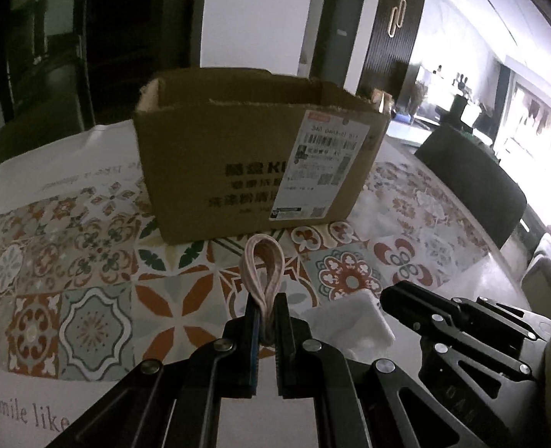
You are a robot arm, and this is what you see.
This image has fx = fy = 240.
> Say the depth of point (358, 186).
around 266 millimetres
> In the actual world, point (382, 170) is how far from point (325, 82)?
around 235 millimetres
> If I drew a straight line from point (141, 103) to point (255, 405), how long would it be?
around 257 millimetres
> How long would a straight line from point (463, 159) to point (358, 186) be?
around 490 millimetres
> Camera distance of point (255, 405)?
around 146 millimetres
